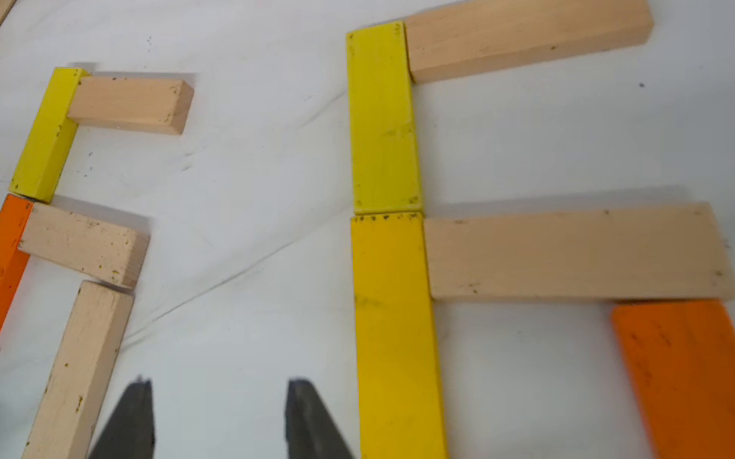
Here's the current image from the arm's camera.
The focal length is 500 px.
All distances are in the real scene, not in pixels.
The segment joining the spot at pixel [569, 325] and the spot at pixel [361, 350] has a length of 7.5 cm.
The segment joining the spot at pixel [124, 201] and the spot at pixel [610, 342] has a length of 23.7 cm.
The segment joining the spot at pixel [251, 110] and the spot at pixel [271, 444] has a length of 15.5 cm.
